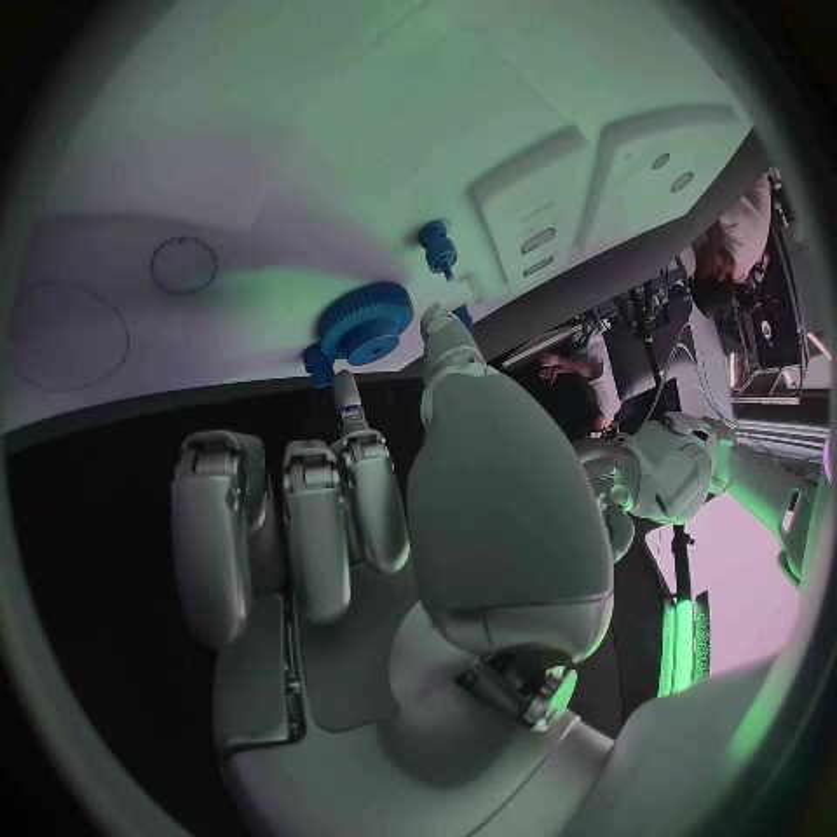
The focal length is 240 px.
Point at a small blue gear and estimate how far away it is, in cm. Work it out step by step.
Location: (365, 323)
Endpoints: (320, 340), (413, 309)
Size in the image = √((413 − 320)² + (340 − 309)²) = 98 px
Physical size ≈ 5.5 cm
Depth = focal length × physical size / size in the image = 240 × 5.5 / 98 = 13.5 cm
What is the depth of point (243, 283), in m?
0.071
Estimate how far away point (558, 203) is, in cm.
8.3
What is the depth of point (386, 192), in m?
0.067
